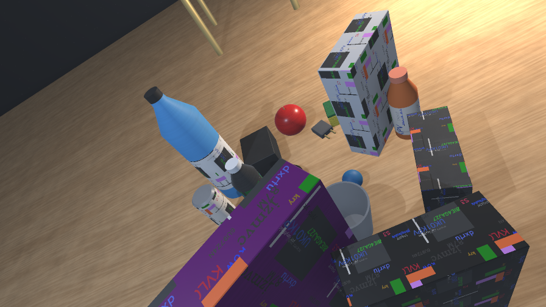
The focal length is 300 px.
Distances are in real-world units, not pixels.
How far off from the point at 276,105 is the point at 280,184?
625mm

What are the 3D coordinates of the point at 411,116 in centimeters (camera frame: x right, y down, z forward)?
(23.4, -6.2, 49.9)

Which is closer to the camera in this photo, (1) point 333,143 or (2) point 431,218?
(2) point 431,218

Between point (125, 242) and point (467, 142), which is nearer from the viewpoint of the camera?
point (467, 142)

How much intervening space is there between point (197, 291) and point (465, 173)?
1.213 feet

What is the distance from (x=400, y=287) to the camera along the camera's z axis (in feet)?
0.84

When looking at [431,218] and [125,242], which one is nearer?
[431,218]

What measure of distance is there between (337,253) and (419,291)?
77 millimetres

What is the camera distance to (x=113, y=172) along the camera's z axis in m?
1.08

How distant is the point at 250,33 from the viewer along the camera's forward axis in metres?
1.30

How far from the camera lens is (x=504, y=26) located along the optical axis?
0.67m

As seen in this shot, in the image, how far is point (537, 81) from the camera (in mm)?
554

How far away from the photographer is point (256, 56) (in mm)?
1136

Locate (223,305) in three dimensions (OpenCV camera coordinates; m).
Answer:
(-0.040, 0.123, 0.239)

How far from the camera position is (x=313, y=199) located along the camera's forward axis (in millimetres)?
267

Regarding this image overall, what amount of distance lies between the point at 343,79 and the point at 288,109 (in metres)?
0.25

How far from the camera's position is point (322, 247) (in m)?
0.31

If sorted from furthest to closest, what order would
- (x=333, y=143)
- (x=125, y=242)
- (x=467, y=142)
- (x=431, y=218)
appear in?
(x=125, y=242) → (x=333, y=143) → (x=467, y=142) → (x=431, y=218)

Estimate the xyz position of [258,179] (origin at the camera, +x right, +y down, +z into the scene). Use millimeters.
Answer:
(-29, 52, 595)

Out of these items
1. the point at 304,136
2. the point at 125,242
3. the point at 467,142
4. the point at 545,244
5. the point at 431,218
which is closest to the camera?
the point at 431,218

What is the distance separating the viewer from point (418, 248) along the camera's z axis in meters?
0.27

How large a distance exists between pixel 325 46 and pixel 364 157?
1.608 ft

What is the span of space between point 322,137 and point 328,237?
1.386 feet
